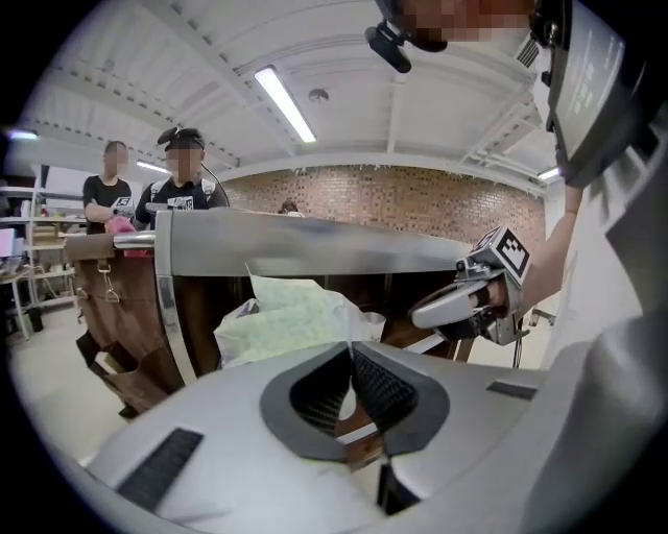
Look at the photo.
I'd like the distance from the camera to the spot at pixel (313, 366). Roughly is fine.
3 inches
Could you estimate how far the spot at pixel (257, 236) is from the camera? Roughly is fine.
6 inches
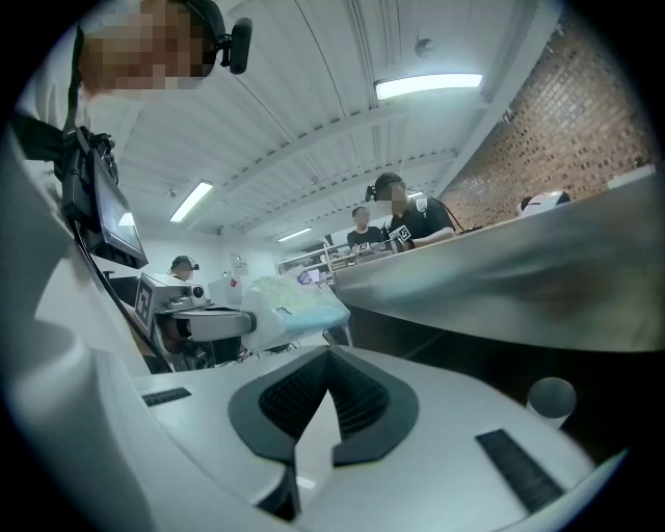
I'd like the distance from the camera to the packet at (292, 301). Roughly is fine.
7 inches
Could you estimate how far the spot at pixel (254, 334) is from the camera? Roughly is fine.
7 inches
